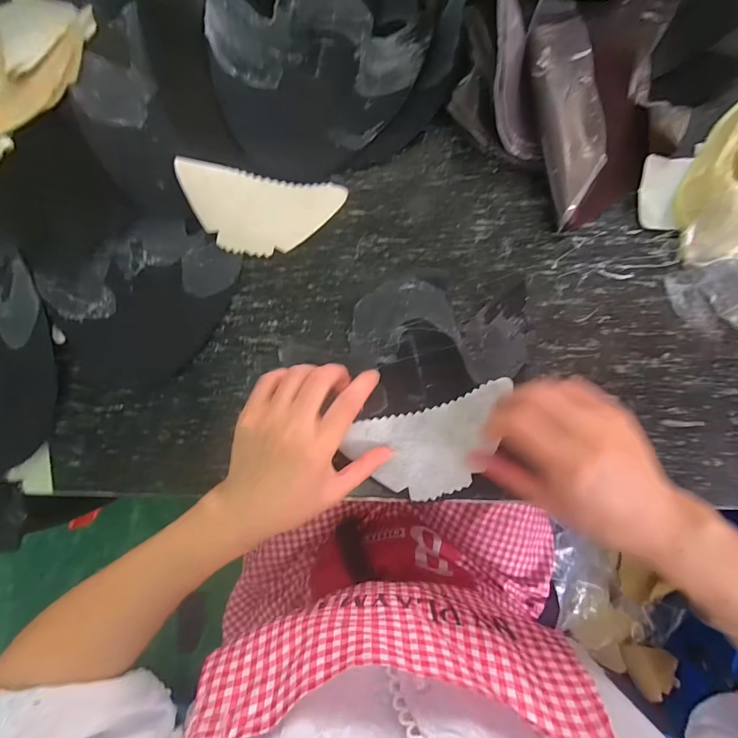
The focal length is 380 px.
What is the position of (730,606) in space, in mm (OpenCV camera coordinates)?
(212, 139, 224)

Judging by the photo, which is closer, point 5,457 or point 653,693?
point 5,457

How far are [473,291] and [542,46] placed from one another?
0.202 m

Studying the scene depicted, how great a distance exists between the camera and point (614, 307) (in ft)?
1.039

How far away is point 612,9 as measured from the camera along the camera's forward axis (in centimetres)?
30.4

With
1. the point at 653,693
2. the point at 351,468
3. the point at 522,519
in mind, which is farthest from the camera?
the point at 653,693

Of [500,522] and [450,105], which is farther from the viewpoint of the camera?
[500,522]

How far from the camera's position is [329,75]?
347 millimetres

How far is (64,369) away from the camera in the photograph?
1.148ft

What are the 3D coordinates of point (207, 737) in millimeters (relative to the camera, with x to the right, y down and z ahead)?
(-86, 197, 205)

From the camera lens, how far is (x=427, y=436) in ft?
1.041

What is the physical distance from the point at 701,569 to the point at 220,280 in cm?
40.7

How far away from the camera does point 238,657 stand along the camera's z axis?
0.252 metres

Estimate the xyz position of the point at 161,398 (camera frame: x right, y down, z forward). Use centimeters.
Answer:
(-18.6, 2.7, 34.2)

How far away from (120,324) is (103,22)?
291 millimetres

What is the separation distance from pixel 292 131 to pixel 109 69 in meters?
0.180

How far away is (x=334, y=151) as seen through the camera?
1.139ft

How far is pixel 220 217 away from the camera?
0.344 meters

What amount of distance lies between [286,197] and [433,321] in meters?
0.176

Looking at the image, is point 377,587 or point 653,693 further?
point 653,693

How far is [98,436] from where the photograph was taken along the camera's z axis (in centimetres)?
34.2

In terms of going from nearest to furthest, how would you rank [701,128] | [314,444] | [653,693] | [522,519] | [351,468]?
[314,444] → [351,468] → [701,128] → [522,519] → [653,693]

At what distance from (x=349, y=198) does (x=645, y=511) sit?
32.6 centimetres
